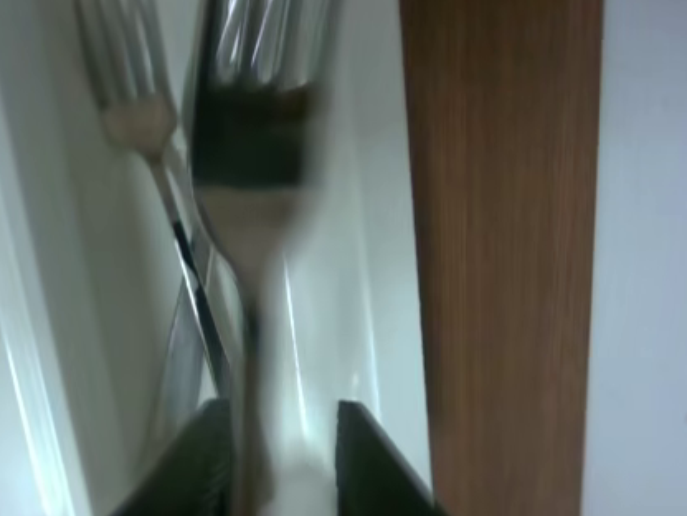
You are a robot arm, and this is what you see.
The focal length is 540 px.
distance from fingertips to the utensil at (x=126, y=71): 5.4 inches
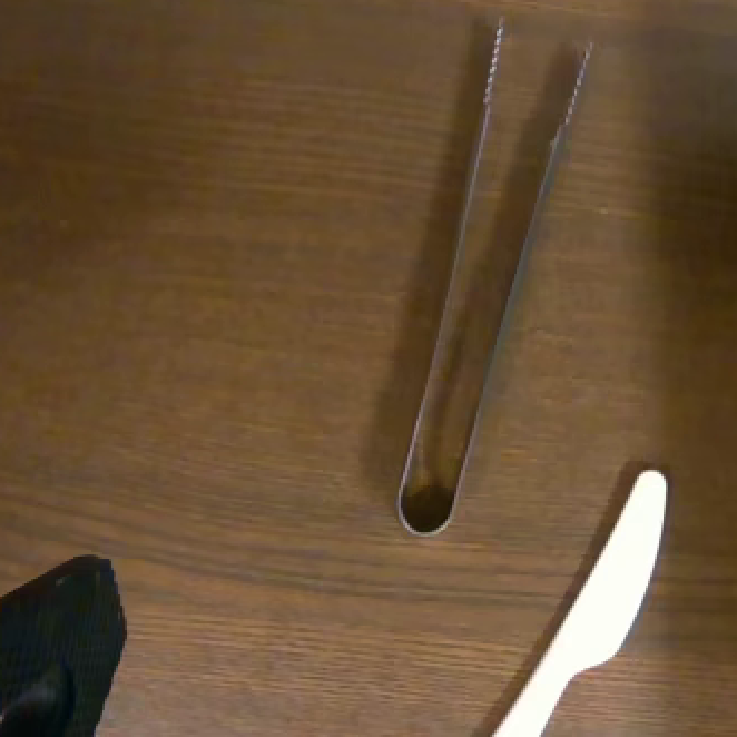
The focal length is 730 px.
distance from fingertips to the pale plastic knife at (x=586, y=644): 7.9 inches
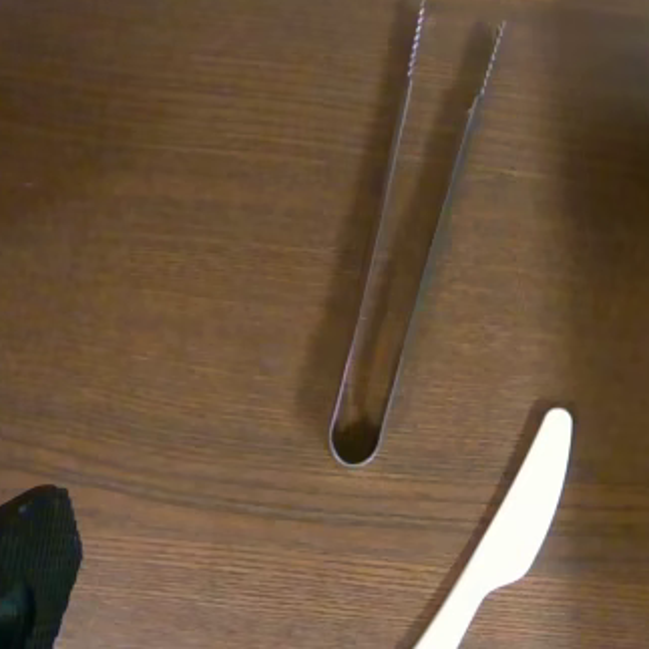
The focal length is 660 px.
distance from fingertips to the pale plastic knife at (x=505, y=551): 7.8 inches
